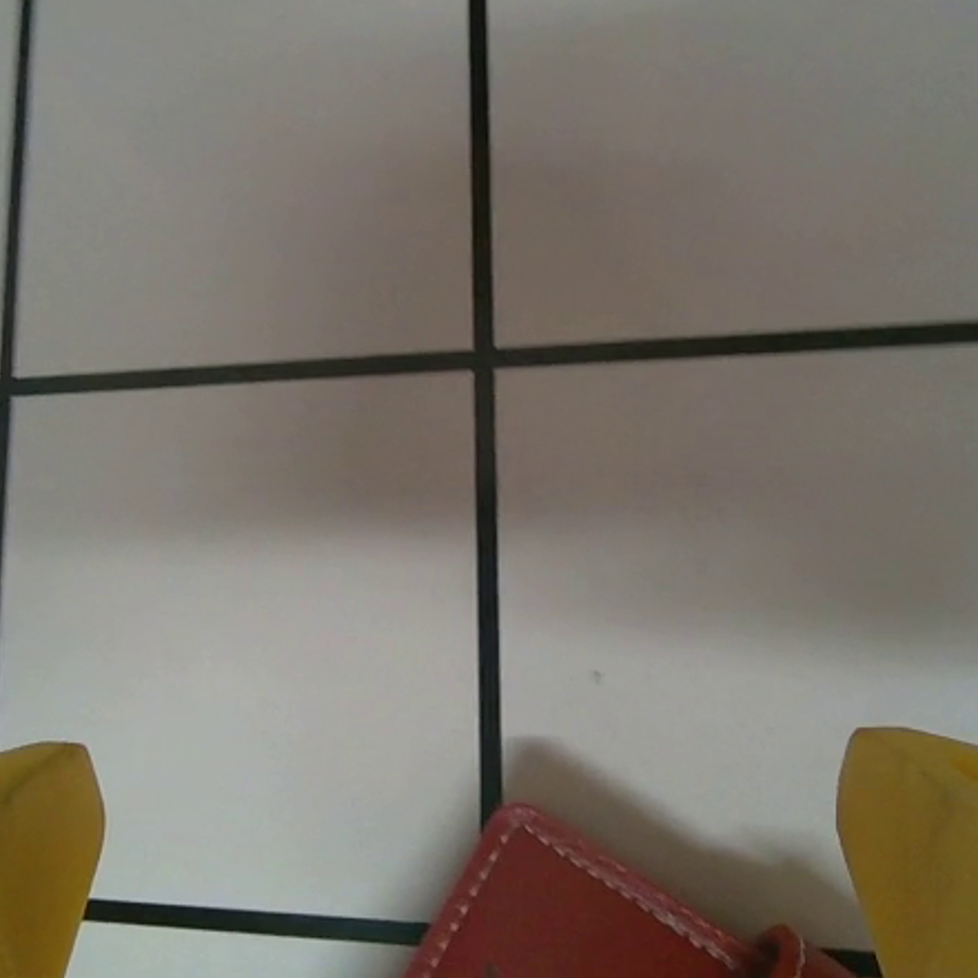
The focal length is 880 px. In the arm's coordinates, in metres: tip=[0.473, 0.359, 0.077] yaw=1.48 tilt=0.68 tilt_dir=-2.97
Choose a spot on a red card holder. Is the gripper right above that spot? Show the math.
Red card holder: pixel (542, 908)
Where the gripper would land: (534, 725)
Error right in the picture ≈ 0.002 m
Error up in the picture ≈ -0.027 m
Picture right, in the arm's axes = (cos(yaw), sin(yaw)) = (cos(1.48), sin(1.48)) = (0.091, 0.996)
Picture up, in the arm's axes = (-sin(yaw), cos(yaw)) = (-0.996, 0.091)
Move = error right · picture right + error up · picture up = 0.002 · (0.091, 0.996) + (-0.027) · (-0.996, 0.091) = (0.027, 0.000) m
Target = tip + move = (0.473, 0.359) + (0.027, 0.000) = (0.500, 0.359) m
Length of the move = √(0.027² + 0.000²) = 0.027 m
Lined up (within 0.02 m)? 0.027 ≥ 0.02, so no
